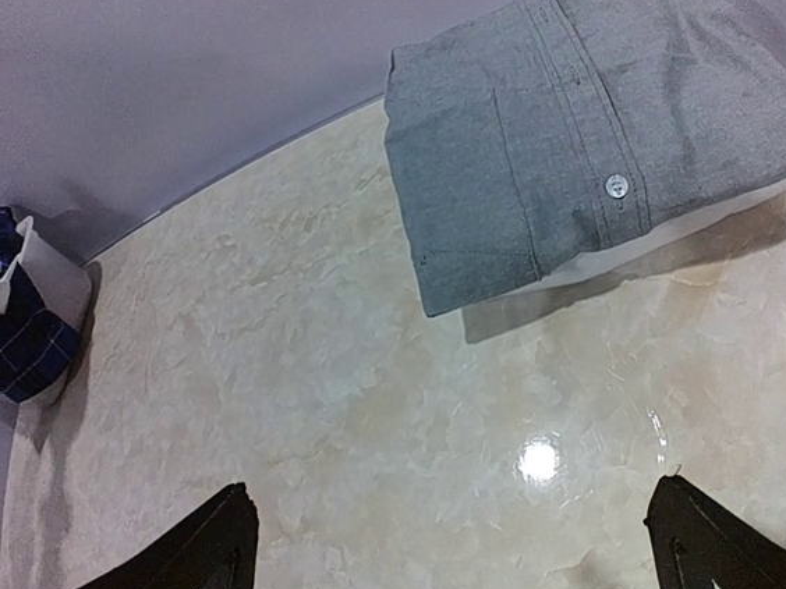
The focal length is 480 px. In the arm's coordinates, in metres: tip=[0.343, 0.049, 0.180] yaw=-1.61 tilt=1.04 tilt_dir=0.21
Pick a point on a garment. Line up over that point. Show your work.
Garment: pixel (608, 106)
Spot straight below the gripper: (581, 518)
Offset right in the picture ≈ 0.063 m
Offset up in the picture ≈ 0.204 m
Picture right, in the arm's axes = (cos(yaw), sin(yaw)) = (cos(-1.61), sin(-1.61)) = (-0.039, -0.999)
Picture up, in the arm's axes = (-sin(yaw), cos(yaw)) = (0.999, -0.039)
Move = offset right * picture right + offset up * picture up = 0.063 * (-0.039, -0.999) + 0.204 * (0.999, -0.039) = (0.201, -0.071) m
Target = tip + move = (0.343, 0.049) + (0.201, -0.071) = (0.544, -0.022) m
Length of the move = sqrt(0.201^2 + (-0.071)^2) = 0.213 m
Lined up to begin with (within 0.02 m)? 0.213 >= 0.02, so no
